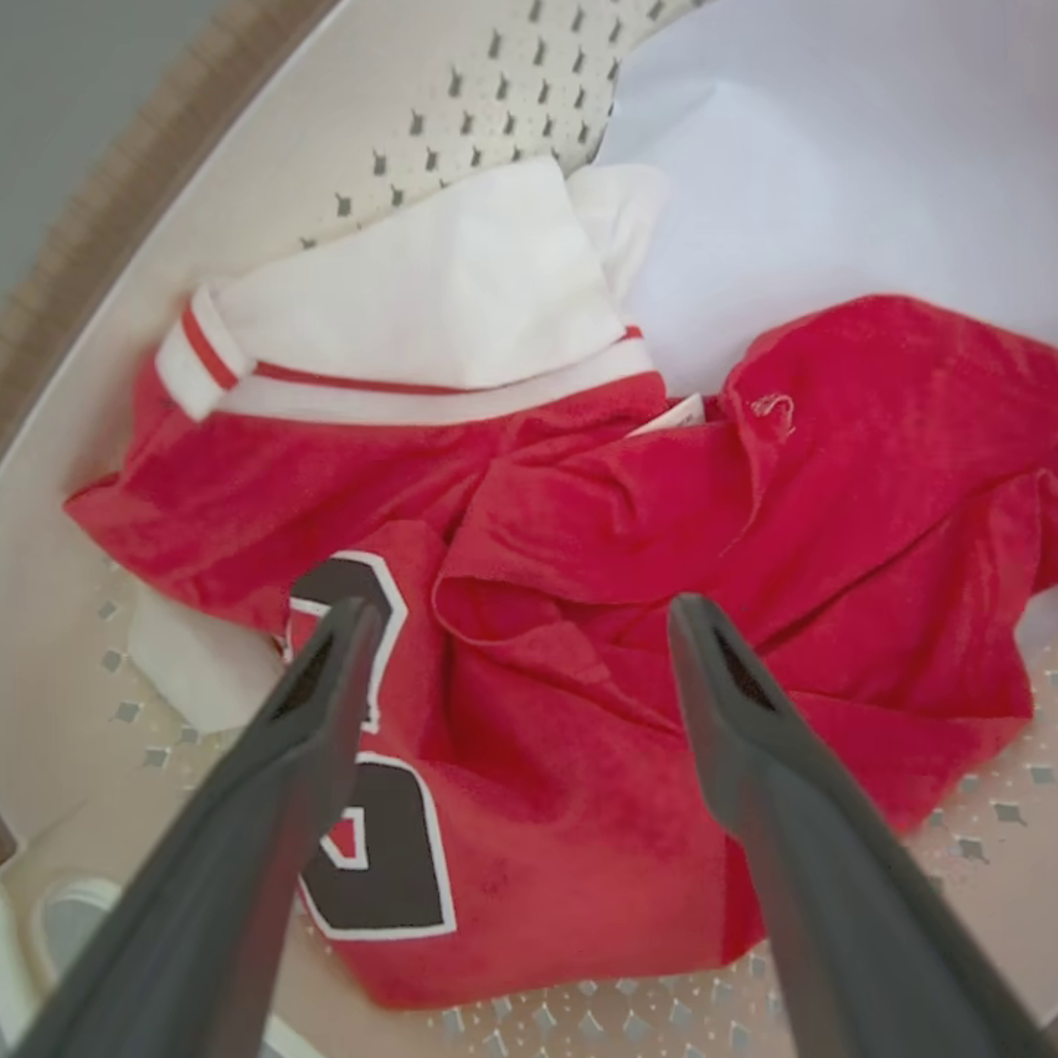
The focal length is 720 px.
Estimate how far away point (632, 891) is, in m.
0.163
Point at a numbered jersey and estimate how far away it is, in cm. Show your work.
Pixel: (908, 479)
Opposite edges: (604, 364), (666, 972)
Span in pixels = sqrt((666 - 604)^2 + (972 - 364)^2) = 611 px
Real span ≈ 15.5 cm
Depth = focal length * real span / span in pixels = 720 * 15.5 / 611 = 18.3 cm
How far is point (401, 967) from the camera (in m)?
0.169
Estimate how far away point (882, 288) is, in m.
0.207
